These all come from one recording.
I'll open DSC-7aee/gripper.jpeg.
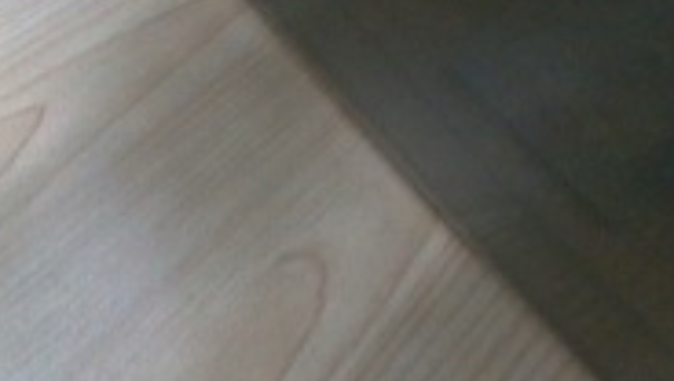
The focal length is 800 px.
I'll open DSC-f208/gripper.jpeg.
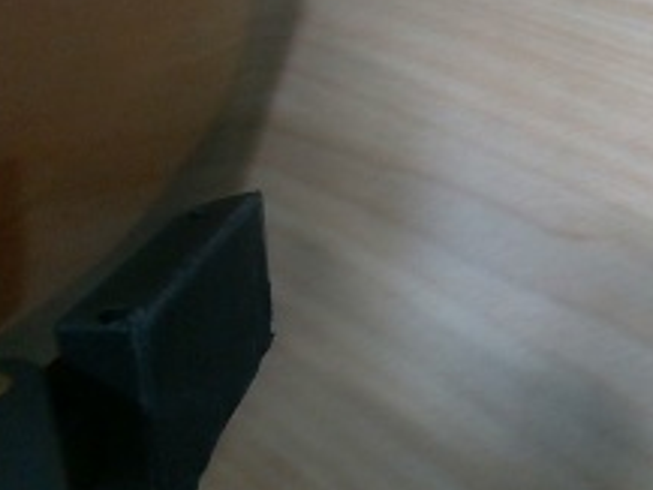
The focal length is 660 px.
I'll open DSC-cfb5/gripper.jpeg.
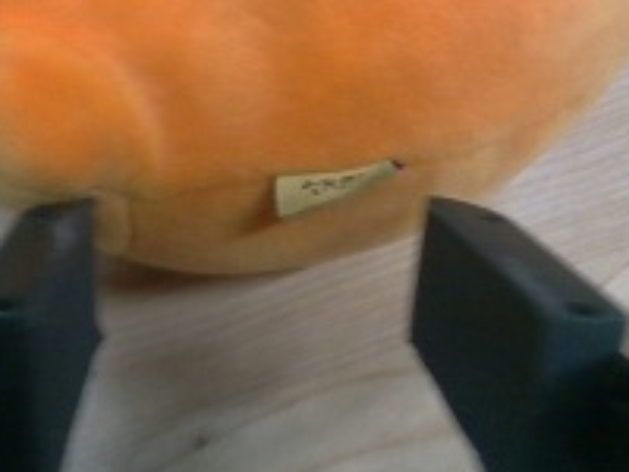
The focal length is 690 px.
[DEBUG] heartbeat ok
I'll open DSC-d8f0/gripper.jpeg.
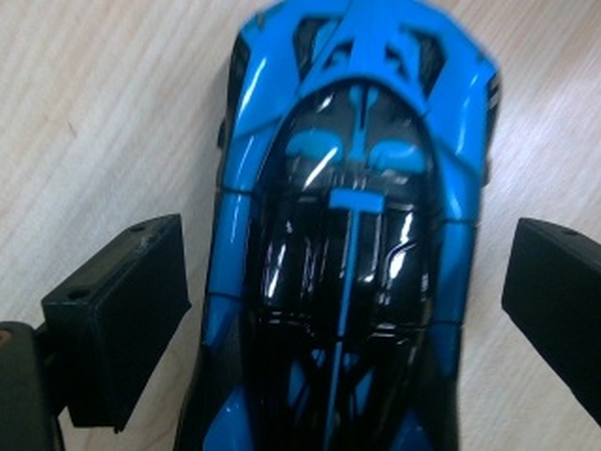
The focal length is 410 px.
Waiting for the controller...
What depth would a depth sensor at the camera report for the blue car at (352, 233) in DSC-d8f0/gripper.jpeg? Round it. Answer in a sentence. The distance from the camera to the blue car at (352, 233) in DSC-d8f0/gripper.jpeg is 9 cm.
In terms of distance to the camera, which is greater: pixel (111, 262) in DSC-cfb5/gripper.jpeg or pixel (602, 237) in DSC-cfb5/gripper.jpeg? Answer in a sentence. Between pixel (111, 262) in DSC-cfb5/gripper.jpeg and pixel (602, 237) in DSC-cfb5/gripper.jpeg, the more distant from the lens is pixel (602, 237) in DSC-cfb5/gripper.jpeg.
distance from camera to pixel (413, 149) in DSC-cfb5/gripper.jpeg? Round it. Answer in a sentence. Pixel (413, 149) in DSC-cfb5/gripper.jpeg is at a depth of 11 cm.
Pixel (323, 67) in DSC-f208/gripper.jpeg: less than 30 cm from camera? yes
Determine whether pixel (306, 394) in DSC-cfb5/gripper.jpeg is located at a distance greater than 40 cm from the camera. no
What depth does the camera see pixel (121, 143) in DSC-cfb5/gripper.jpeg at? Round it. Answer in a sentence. The distance from the camera to pixel (121, 143) in DSC-cfb5/gripper.jpeg is 9 cm.
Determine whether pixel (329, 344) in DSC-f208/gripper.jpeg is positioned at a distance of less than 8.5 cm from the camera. no
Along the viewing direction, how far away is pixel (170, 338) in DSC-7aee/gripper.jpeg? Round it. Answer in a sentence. Along the camera's viewing axis, pixel (170, 338) in DSC-7aee/gripper.jpeg is 14 cm out.
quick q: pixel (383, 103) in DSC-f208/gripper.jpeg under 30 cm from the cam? yes
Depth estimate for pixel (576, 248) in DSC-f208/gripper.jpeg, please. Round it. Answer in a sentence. Measured from the camera, pixel (576, 248) in DSC-f208/gripper.jpeg is 14 cm away.
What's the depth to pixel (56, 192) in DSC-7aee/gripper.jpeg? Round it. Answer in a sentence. The distance between the lens and pixel (56, 192) in DSC-7aee/gripper.jpeg is 15 cm.
